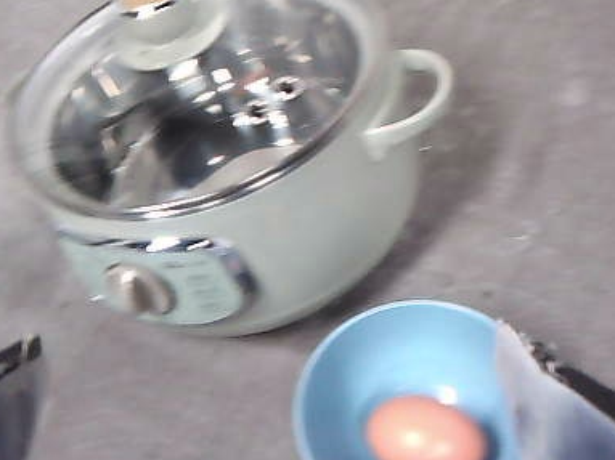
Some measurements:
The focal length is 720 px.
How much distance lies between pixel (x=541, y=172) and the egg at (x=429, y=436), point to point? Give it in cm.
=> Around 22.2 centimetres, point to point.
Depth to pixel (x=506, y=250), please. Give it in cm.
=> Looks like 46.5 centimetres.
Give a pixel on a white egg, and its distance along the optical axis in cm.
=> I can't see the white egg here.
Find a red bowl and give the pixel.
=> I can't find the red bowl in this picture.
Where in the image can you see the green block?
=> I can't spot any green block.
